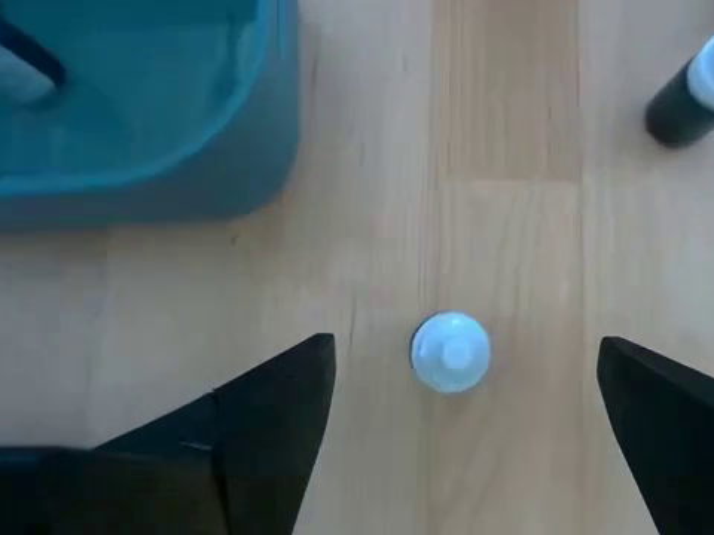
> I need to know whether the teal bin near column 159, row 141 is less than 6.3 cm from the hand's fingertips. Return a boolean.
false
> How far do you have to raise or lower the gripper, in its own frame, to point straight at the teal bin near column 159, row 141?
up: 4.3 cm
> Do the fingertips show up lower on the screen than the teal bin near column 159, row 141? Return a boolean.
true
